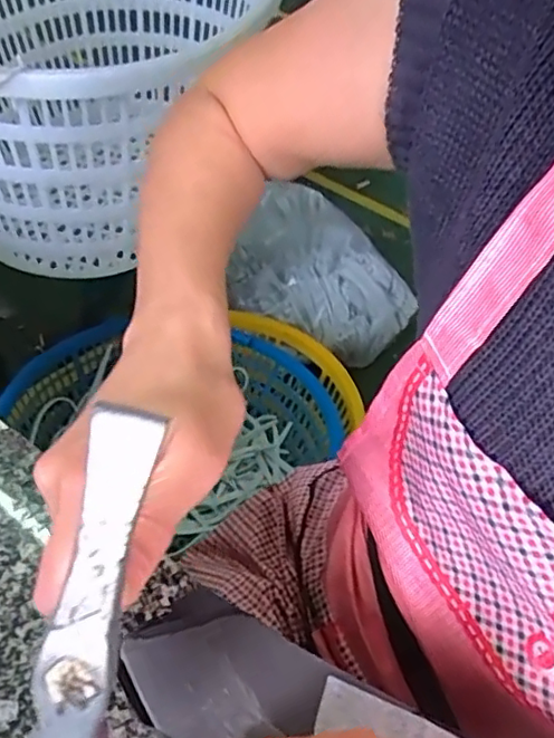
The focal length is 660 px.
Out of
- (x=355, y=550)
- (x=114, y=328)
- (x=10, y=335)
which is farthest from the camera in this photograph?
(x=10, y=335)

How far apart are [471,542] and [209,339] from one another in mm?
147

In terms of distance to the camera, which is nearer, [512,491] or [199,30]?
[512,491]

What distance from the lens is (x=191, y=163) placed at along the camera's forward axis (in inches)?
13.99

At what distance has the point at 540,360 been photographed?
24.3cm

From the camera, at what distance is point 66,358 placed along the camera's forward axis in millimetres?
1077

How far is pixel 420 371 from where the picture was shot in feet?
0.94

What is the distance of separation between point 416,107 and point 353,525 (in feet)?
0.92

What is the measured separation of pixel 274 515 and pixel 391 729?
25.1cm

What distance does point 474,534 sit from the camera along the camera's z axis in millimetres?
288

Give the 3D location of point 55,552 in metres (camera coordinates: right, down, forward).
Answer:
(-0.079, 0.065, 0.231)

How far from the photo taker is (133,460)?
192 mm

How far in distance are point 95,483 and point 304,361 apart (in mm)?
1025

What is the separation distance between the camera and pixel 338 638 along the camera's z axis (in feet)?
1.41

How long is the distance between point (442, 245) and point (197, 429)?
0.433ft

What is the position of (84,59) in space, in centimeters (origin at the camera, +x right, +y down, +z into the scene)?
(-33.5, -53.5, 115.5)

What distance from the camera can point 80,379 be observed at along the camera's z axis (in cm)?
109.0

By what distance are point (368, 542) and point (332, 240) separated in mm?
1139

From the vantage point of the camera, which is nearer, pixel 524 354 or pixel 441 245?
pixel 524 354

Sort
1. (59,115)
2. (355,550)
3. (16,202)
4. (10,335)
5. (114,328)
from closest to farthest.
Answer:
(355,550)
(59,115)
(16,202)
(114,328)
(10,335)

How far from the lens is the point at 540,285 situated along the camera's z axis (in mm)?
238

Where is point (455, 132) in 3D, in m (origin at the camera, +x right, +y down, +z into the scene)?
(0.070, -0.094, 0.270)

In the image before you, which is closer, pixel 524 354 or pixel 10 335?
pixel 524 354
